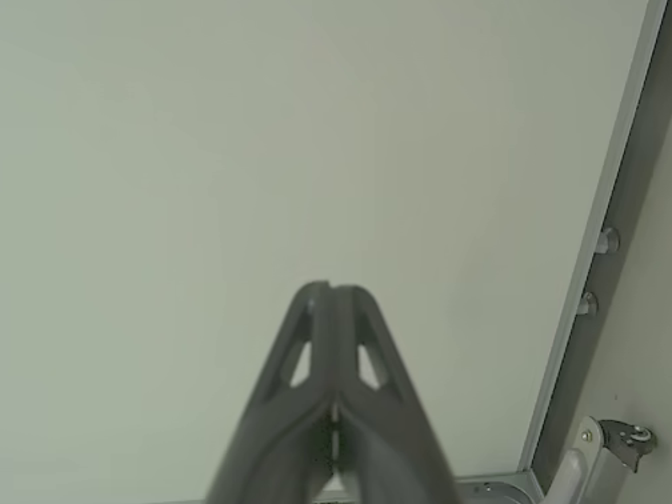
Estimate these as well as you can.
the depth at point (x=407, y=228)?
Around 727 mm.

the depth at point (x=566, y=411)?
Around 965 mm.

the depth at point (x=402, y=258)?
Around 747 mm.

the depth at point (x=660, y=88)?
Around 737 mm.

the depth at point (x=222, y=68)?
Around 615 mm.

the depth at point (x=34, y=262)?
Around 685 mm.

